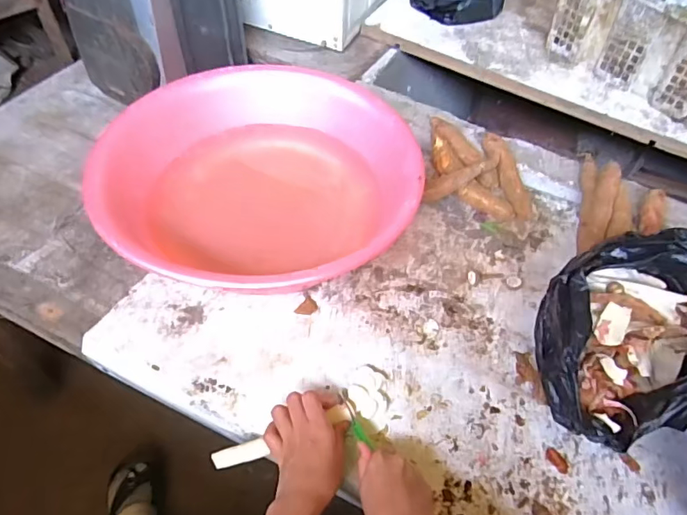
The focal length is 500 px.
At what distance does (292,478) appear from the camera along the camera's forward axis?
0.462m

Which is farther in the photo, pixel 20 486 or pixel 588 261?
pixel 20 486

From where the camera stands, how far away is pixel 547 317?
0.557 m

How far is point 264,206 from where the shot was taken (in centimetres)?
74.2

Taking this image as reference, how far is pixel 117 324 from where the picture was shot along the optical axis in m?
0.632

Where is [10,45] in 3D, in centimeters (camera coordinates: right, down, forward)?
(-122.9, -78.6, 197.7)

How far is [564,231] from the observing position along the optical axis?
29.38 inches

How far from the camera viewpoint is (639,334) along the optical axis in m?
0.560

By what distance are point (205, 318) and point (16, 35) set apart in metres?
1.908

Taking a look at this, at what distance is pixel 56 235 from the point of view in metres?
0.719

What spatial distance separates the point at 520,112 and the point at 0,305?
1.433 m

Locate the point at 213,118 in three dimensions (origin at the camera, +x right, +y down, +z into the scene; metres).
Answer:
(-0.192, -0.209, 0.775)

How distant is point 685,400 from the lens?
48.4cm

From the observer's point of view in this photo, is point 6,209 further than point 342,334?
Yes

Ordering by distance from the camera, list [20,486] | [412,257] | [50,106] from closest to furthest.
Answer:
[412,257], [50,106], [20,486]

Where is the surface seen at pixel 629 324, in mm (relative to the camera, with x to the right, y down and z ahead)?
(331, 78, 551)

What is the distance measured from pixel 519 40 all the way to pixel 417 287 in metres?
0.622

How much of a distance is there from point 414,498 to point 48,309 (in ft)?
1.657

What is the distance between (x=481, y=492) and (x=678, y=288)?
40.5 cm

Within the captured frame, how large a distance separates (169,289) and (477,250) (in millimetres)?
430

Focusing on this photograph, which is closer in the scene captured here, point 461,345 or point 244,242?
point 461,345

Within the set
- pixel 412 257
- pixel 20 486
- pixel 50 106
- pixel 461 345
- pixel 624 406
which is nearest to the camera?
pixel 624 406

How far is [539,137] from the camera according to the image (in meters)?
1.586
